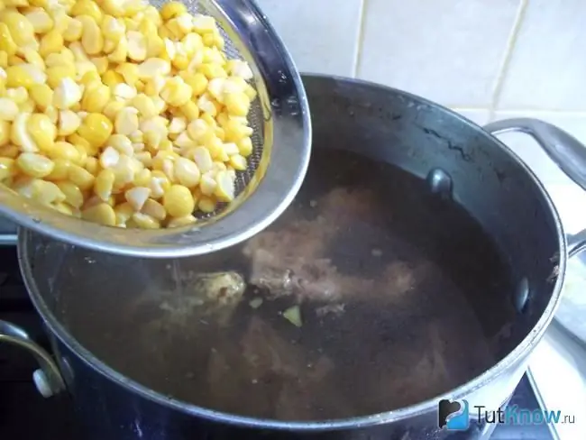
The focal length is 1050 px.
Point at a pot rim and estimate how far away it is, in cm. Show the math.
Pixel: (324, 426)
Opposite edges: (85, 362), (563, 281)
Apparent span = sqrt((563 - 85)^2 + (362 - 281)^2) = 485 px
Actual span: about 21.5 cm
Distance = focal length * actual span / apparent span = 1050 * 21.5 / 485 = 46.5 cm
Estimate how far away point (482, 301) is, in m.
0.65
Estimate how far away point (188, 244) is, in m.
0.48
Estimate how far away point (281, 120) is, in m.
0.58
